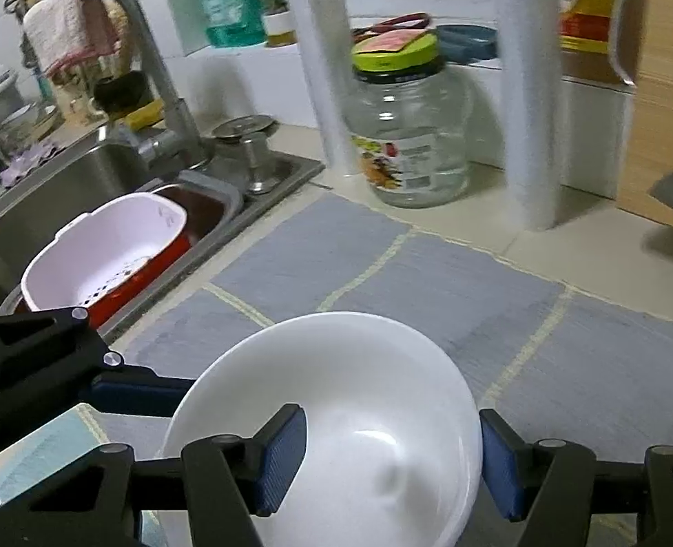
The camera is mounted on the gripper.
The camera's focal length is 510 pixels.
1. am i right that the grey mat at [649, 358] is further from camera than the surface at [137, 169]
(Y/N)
N
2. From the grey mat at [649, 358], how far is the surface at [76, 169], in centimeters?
Approx. 98.1 cm
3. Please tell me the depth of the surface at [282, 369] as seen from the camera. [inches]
Approx. 6.9 in
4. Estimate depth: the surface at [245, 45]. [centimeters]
Approx. 69.7 cm
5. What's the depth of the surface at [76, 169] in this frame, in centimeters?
Approx. 90.3 cm
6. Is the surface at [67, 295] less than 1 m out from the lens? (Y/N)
Y
